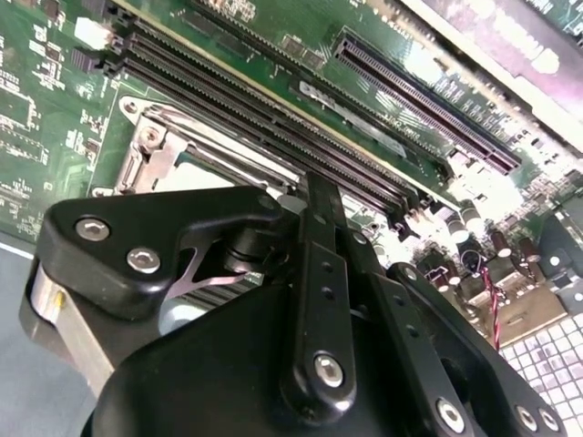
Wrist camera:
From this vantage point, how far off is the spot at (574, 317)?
It's roughly 6.4 in from the lens.
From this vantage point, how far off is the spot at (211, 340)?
It's roughly 2.6 in from the lens.
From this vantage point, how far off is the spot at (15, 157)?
It's roughly 6.8 in from the lens.
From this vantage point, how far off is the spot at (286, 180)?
It's roughly 6.5 in from the lens.
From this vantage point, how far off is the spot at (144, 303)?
It's roughly 2.7 in from the lens.
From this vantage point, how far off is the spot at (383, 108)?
It's roughly 5.7 in from the lens.
